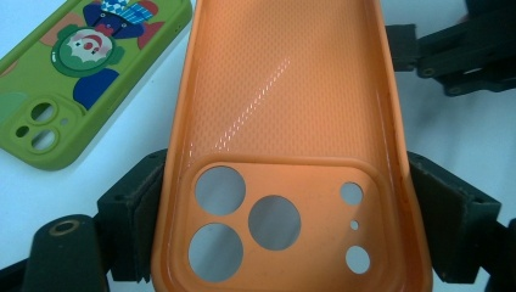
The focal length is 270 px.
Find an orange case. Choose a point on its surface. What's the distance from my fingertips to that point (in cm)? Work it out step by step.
Where the fingertips would meet: pixel (280, 163), depth ≈ 11.4 cm
Orange case: pixel (289, 116), depth ≈ 8.6 cm
Ahead = object depth − fingertip depth = 8.6 − 11.4 = -2.8 cm
Right of the fingertips ≈ 0.1 cm
Down from the fingertips ≈ -1.7 cm
Straight-line distance = √(ahead² + right² + down²) = √((-2.8)² + 0.1² + (-1.7)²) = 3.3 cm
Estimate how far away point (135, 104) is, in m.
0.171
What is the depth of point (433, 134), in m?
0.174
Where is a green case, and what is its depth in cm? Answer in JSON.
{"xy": [72, 69], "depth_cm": 16.6}
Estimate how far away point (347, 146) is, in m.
0.083
